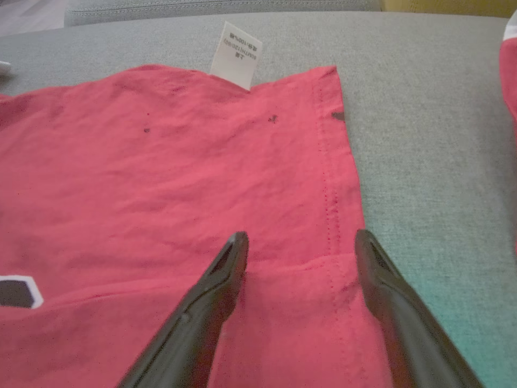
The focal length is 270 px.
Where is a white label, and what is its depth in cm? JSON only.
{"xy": [239, 47], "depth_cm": 16.6}
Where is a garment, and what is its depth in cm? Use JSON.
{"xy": [115, 168], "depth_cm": 13.8}
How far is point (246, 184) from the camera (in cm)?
13.1
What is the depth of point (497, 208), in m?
0.135
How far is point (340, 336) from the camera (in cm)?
9.1
